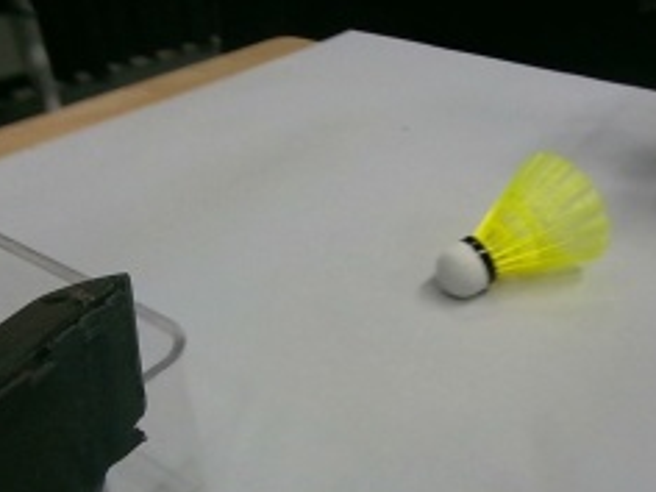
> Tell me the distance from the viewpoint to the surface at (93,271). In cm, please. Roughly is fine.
about 32 cm
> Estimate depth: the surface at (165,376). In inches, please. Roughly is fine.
about 6 in
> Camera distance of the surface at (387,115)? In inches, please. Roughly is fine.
about 20 in
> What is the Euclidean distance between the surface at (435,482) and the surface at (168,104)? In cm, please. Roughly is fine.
about 40 cm
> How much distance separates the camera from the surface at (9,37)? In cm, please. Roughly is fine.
about 166 cm
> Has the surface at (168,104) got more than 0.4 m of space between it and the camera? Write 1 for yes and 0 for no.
1
